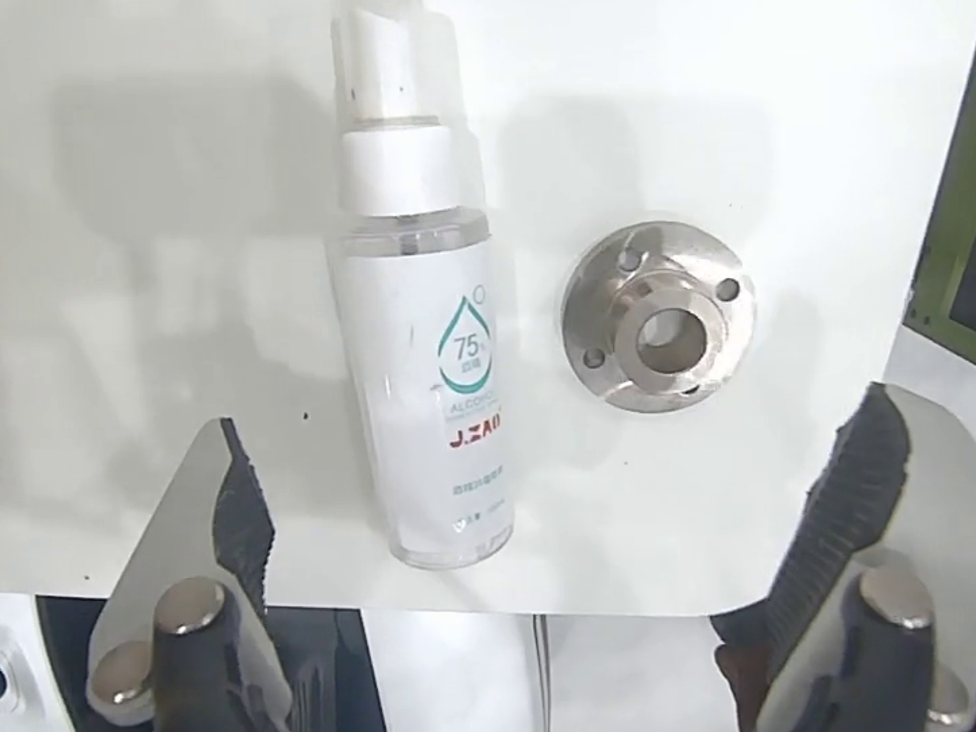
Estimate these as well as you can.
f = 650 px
Before I do anything, I need to know how wide the spray bottle at (411, 266) is. Use cm. No need to be exact. Reply in plain English. A grasp on the spray bottle at (411, 266) requires a jaw opening of about 4 centimeters.
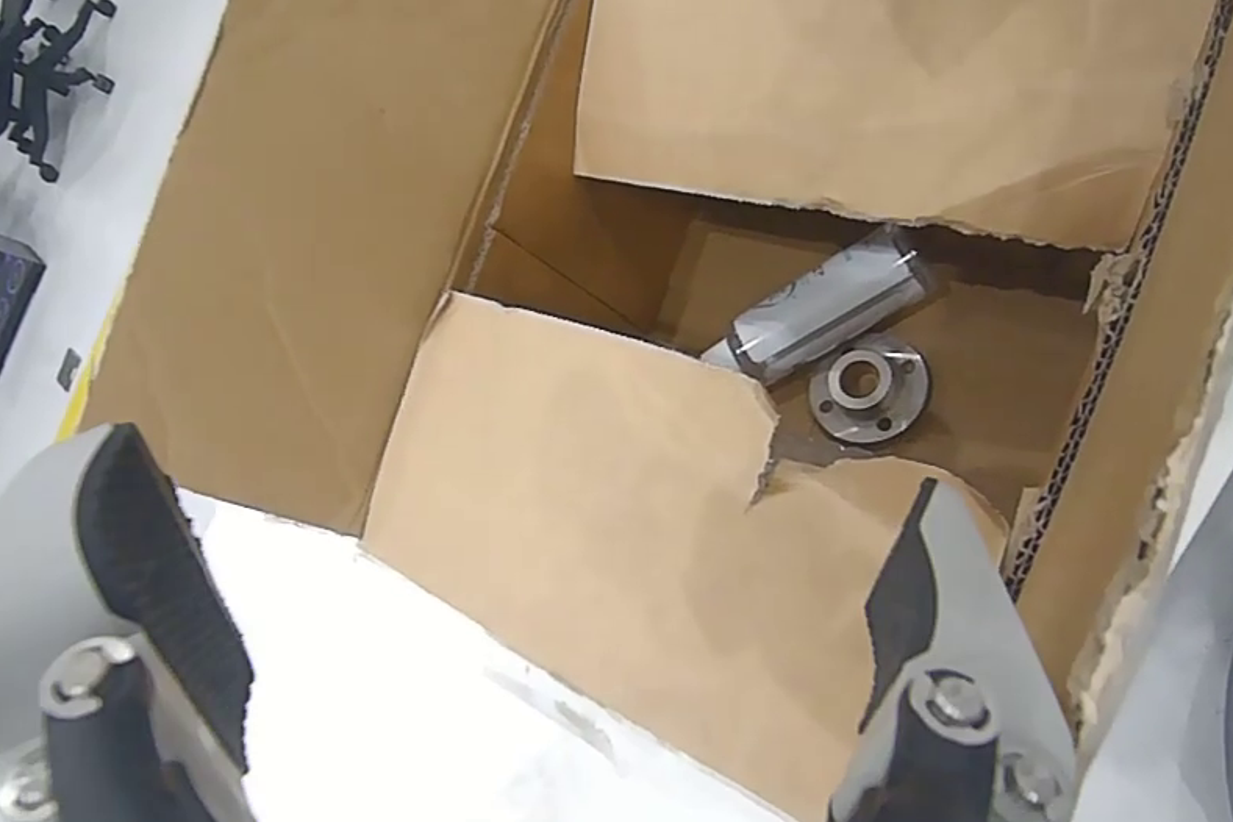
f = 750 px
Before I do anything, I need to know how wide the round metal flange at (874, 389) is. Use cm. No need to be exact. Reply in plain English. A grasp on the round metal flange at (874, 389) requires a jaw opening of about 6 centimeters.
